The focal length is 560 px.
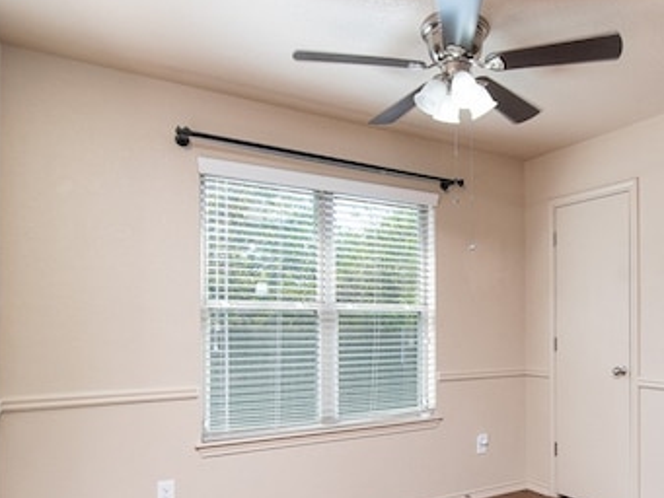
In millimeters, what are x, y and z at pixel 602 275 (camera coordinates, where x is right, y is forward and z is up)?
(1849, 3586, -172)

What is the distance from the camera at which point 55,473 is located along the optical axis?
2842 millimetres

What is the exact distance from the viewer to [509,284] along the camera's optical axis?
13.7ft

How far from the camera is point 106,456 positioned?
2940mm

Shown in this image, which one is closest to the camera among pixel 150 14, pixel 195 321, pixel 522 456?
pixel 150 14

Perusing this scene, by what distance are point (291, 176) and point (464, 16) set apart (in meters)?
1.73

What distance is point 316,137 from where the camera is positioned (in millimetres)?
3636

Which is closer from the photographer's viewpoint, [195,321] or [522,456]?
[195,321]

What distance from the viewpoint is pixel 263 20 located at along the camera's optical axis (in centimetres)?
259

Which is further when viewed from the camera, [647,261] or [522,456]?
[522,456]

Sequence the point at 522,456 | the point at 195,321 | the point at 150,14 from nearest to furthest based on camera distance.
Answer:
the point at 150,14 < the point at 195,321 < the point at 522,456

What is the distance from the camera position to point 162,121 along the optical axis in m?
3.26

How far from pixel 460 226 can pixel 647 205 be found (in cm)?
127

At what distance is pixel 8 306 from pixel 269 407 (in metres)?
1.36

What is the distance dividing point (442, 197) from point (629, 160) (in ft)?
4.16

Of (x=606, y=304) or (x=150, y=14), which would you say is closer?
(x=150, y=14)

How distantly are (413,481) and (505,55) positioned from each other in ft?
9.14

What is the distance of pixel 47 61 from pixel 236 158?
94cm

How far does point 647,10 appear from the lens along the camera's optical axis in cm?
224

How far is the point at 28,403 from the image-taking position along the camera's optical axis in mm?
2826

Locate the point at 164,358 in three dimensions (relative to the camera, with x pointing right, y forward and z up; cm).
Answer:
(-85, 312, -59)

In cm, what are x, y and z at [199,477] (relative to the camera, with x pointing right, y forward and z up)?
(-70, 310, -125)

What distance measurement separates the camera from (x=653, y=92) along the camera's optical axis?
2978mm
